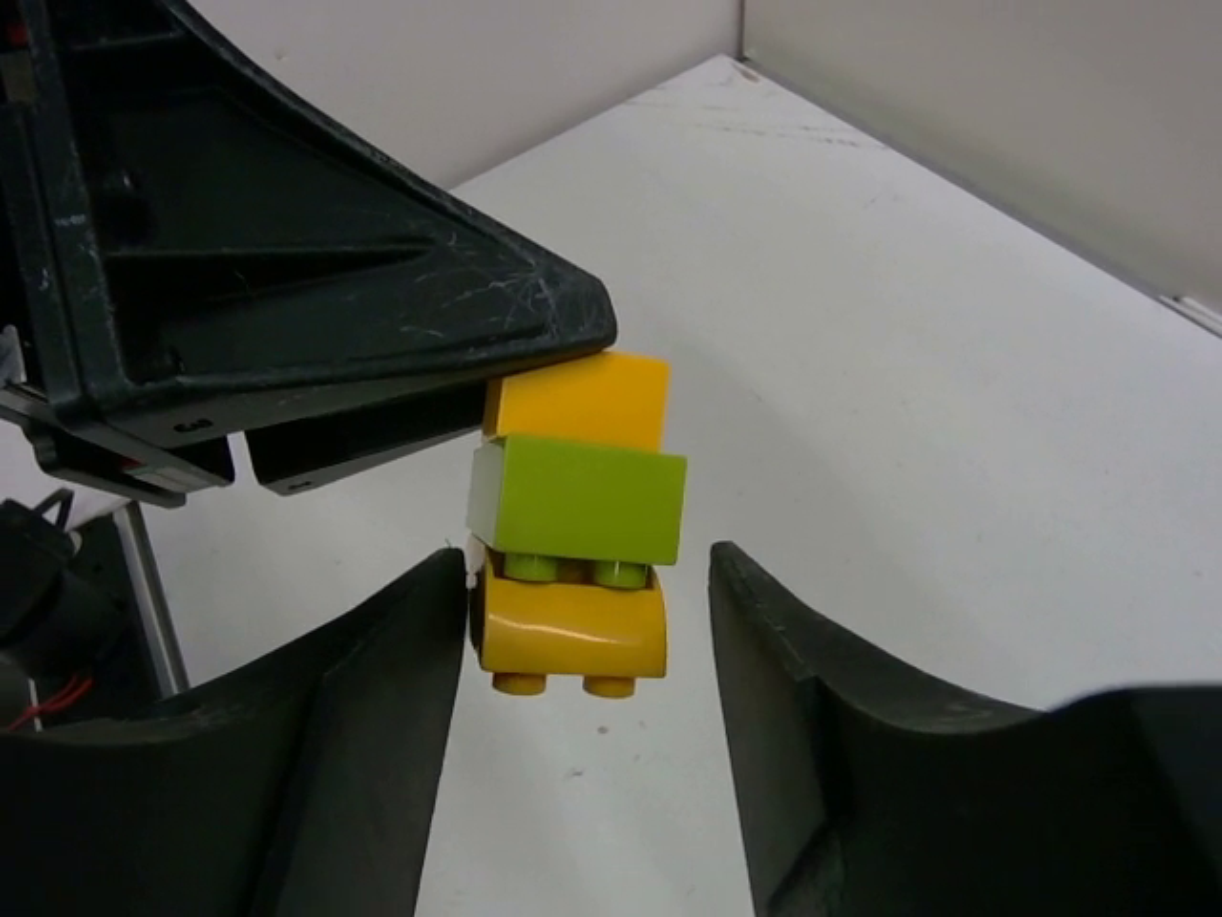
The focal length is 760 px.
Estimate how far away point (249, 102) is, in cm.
12.7
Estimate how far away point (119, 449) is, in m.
0.117
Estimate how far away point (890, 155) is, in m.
0.667
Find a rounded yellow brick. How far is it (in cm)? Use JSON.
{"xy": [575, 627], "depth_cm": 12.3}
